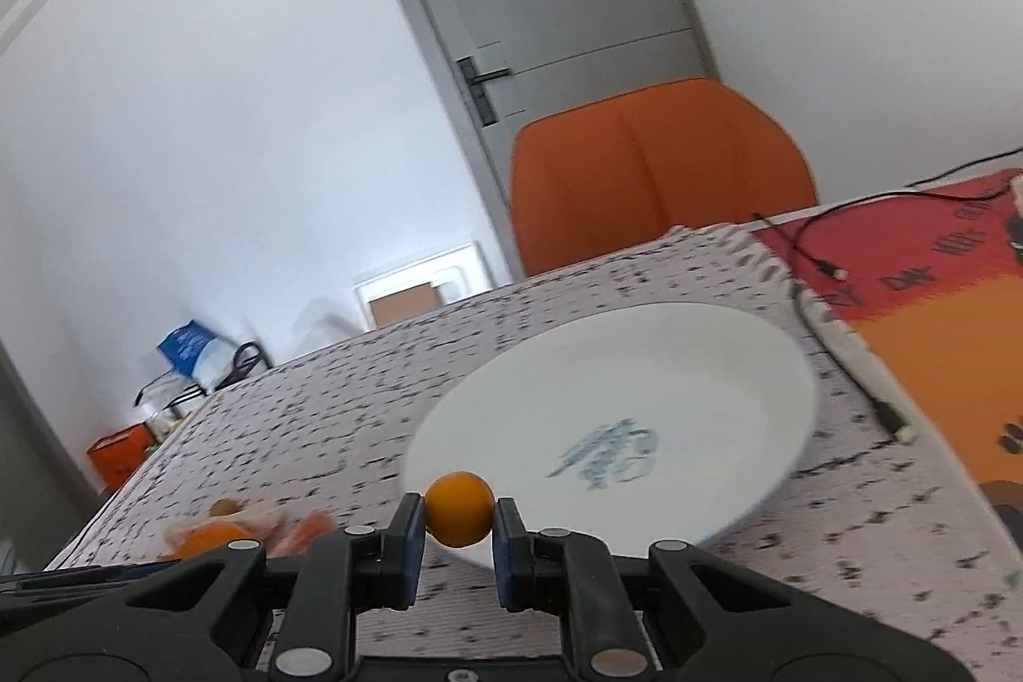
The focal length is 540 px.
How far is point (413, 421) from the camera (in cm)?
37.6
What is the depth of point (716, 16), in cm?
118.2
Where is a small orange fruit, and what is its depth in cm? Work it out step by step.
Location: (459, 507)
Opposite edges: (456, 472), (464, 547)
Size in the image = sqrt((464 - 456)**2 + (547 - 472)**2) = 75 px
Actual size ~ 2.0 cm
Distance from the camera = focal length * actual size / size in the image = 540 * 2.0 / 75 = 14.4 cm
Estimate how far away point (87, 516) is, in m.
2.323
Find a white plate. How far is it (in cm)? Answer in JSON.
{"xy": [700, 365], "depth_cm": 27.7}
